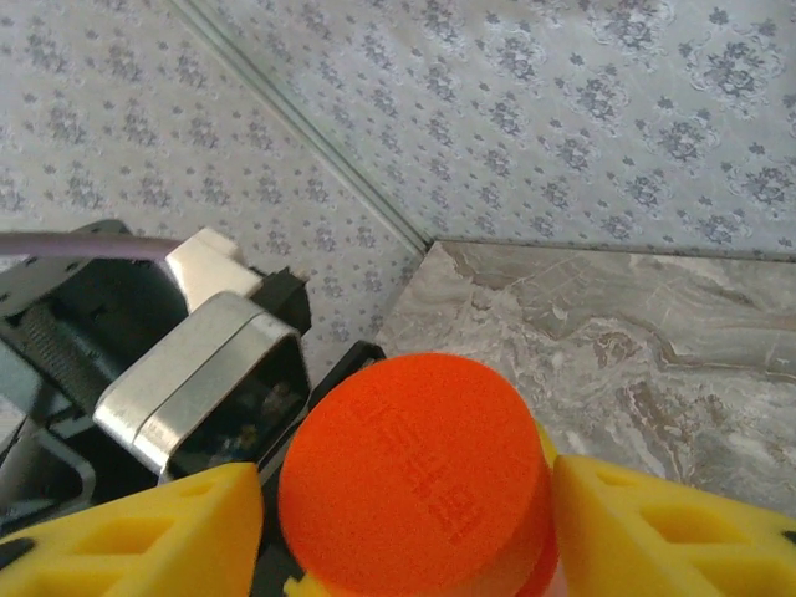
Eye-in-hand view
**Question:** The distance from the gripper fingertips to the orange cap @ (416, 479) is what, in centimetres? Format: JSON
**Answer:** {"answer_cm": 1.1}

